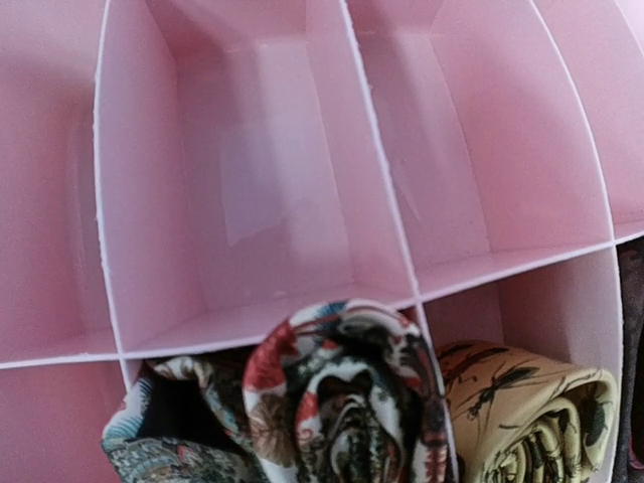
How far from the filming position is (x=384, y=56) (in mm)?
140

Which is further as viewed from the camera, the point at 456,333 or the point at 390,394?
the point at 456,333

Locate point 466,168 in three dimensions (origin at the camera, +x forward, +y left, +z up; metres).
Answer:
(0.141, -0.060, 0.037)

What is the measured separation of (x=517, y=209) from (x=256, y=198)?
106 mm

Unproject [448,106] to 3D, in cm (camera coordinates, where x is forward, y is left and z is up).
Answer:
(14.2, -5.4, 6.8)

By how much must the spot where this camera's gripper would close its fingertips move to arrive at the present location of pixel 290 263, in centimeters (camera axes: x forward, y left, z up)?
(3.8, 1.7, 4.8)

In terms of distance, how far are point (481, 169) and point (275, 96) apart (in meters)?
0.096

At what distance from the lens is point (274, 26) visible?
0.128 meters

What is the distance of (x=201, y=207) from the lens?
13.1 centimetres

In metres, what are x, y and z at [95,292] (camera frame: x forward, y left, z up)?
(0.124, 0.104, -0.018)

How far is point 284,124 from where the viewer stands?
13.5 centimetres

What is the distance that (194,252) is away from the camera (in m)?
0.130

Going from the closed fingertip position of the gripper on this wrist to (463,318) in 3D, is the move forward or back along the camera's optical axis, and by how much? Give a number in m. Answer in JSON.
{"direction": "forward", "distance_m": 0.038}

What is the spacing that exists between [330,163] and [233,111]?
0.159 feet

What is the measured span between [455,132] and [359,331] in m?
0.116

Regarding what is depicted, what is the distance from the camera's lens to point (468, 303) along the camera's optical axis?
0.432ft

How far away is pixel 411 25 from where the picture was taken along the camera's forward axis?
13.9 centimetres

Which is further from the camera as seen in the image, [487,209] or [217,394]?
[487,209]

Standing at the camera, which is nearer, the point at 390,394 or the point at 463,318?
the point at 390,394

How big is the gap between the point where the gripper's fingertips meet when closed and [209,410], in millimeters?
42

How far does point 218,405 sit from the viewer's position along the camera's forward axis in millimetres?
67

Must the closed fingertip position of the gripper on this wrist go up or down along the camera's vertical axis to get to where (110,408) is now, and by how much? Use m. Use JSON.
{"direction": "down", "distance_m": 0.018}

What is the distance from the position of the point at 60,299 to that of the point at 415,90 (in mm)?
185

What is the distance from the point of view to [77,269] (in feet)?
0.405
